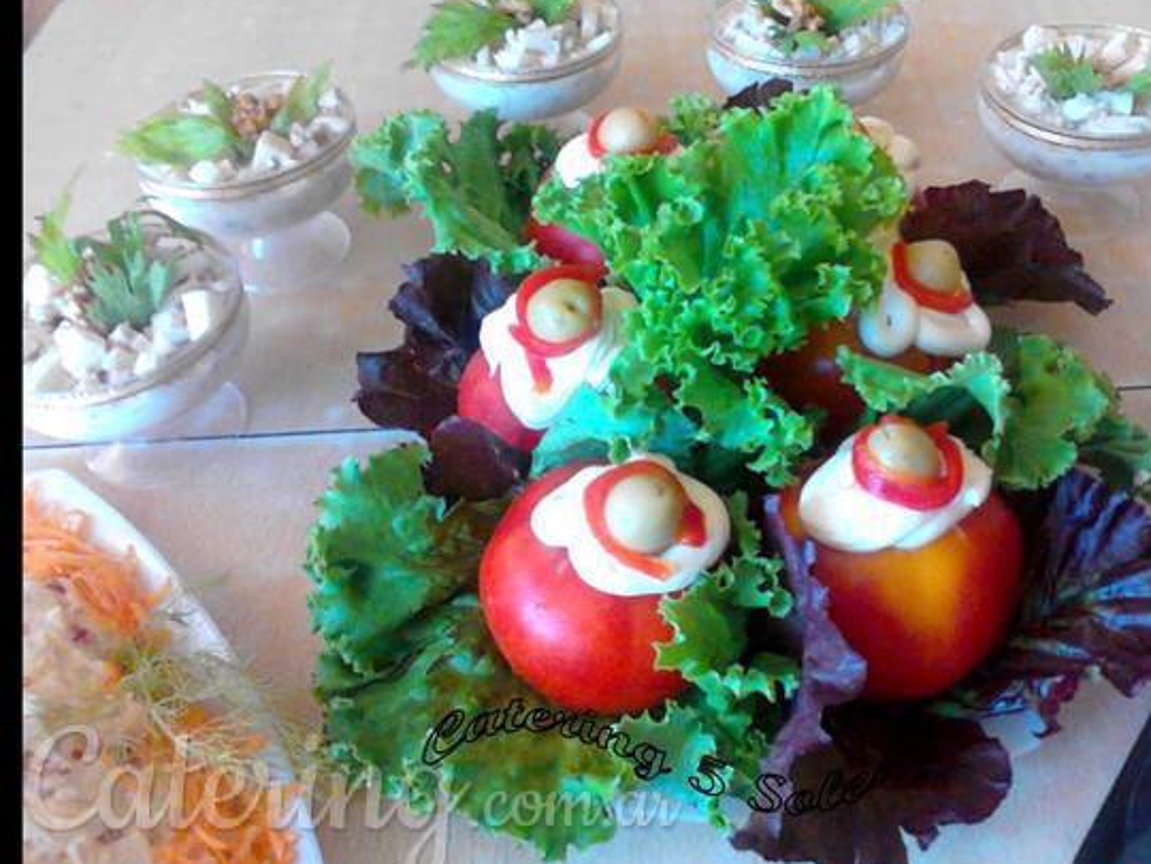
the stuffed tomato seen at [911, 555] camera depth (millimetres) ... 518
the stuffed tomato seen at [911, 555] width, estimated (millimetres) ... 79
